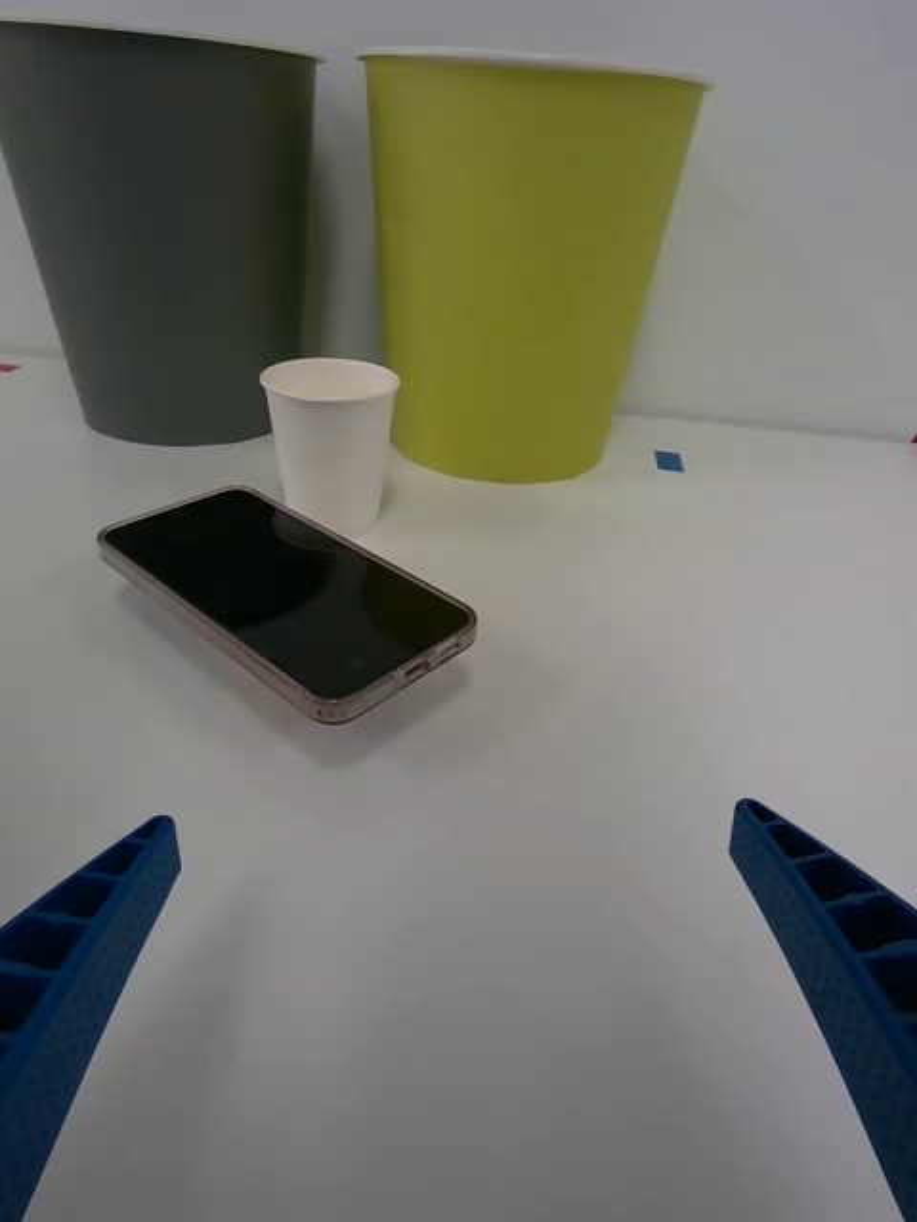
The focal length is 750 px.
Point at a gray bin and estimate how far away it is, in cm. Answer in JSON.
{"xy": [163, 230], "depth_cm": 43.1}
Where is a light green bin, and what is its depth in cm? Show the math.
Pixel: (526, 268)
Edges: (513, 483), (534, 55)
Span in pixels = √((534 − 513)² + (483 − 55)²) = 429 px
True span ≈ 22.9 cm
Distance from the camera = focal length × true span / span in pixels = 750 × 22.9 / 429 = 40.0 cm
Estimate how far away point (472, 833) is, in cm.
25.1
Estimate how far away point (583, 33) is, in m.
0.495
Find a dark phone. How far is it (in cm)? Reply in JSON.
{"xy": [287, 598], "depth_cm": 29.6}
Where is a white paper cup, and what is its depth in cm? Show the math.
Pixel: (329, 440)
Edges: (274, 438), (388, 454)
Span in pixels = √((388 − 274)² + (454 − 438)²) = 115 px
True span ≈ 6.1 cm
Distance from the camera = focal length × true span / span in pixels = 750 × 6.1 / 115 = 39.8 cm
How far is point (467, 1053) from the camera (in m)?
0.191
